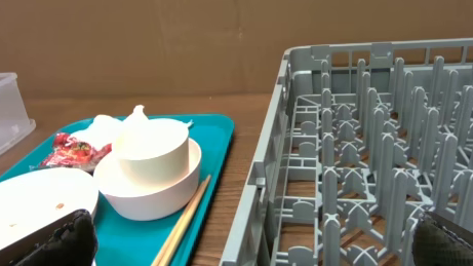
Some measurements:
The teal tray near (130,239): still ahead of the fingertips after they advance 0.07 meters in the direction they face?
yes
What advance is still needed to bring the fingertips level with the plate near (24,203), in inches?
9.3 inches along the approach axis.
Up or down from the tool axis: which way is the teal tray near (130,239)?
It's down.
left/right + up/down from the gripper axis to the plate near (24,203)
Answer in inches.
Move the gripper 10.8 inches to the left and 7.8 inches down.
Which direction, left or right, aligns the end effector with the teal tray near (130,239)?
Left, as far as I can tell.
